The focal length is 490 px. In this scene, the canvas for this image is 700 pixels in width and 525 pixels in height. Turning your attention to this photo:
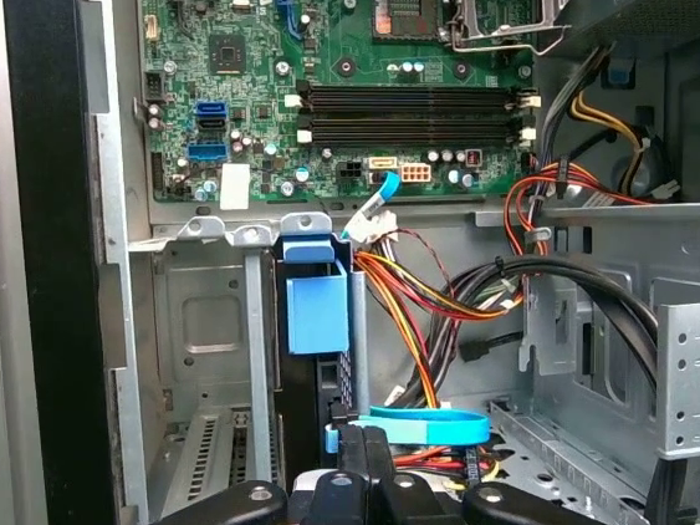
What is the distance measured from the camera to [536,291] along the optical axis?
29.0cm

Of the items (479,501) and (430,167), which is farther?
(430,167)

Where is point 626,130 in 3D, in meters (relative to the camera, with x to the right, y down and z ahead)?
(0.158, -0.076, 0.283)

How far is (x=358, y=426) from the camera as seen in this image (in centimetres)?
15.9

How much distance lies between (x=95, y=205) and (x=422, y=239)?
0.735 ft

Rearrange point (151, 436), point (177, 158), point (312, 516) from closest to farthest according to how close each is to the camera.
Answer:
1. point (312, 516)
2. point (151, 436)
3. point (177, 158)

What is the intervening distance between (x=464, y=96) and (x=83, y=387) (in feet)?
0.875

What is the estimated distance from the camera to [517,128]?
30.9 cm

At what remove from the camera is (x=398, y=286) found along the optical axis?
0.268m

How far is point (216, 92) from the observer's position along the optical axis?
28.6 cm

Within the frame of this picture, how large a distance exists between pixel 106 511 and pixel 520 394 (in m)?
0.288

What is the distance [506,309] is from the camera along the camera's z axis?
0.282m

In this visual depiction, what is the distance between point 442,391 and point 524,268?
0.113 meters

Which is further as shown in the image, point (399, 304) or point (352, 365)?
point (399, 304)

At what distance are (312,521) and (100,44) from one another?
0.138 m

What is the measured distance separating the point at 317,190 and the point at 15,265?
7.50 inches

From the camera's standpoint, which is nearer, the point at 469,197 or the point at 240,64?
the point at 240,64

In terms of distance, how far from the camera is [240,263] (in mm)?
311

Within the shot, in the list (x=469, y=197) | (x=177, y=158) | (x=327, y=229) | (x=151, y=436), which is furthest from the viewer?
(x=469, y=197)

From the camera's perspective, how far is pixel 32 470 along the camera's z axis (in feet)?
0.989

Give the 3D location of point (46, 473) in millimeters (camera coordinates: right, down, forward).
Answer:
(-88, 61, 139)

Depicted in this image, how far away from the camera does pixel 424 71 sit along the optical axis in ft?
1.011

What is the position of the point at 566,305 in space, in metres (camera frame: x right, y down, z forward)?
(0.127, 0.025, 0.294)
